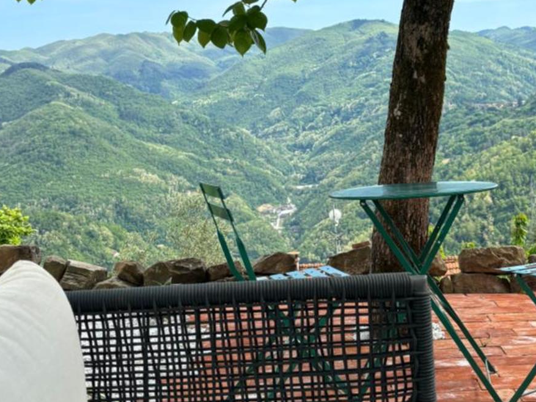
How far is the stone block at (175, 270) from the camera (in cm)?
580.5
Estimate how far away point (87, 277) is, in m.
5.77
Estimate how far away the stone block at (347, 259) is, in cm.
571.1
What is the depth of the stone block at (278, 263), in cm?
585.5
